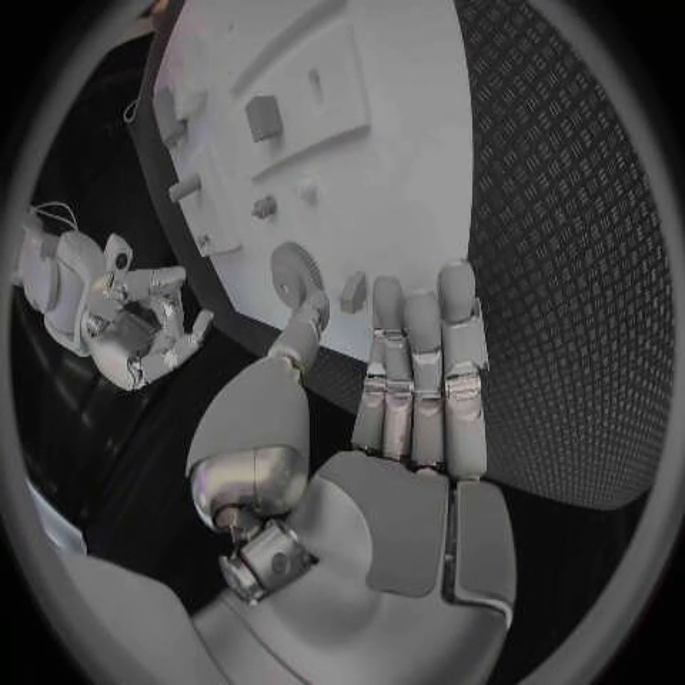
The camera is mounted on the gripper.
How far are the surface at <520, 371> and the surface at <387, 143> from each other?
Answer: Looks like 152 millimetres.
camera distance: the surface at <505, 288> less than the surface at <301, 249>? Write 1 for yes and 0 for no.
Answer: 1
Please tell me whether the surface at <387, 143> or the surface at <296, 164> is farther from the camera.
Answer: That would be the surface at <296, 164>.
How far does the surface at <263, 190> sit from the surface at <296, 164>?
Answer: Roughly 46 millimetres.
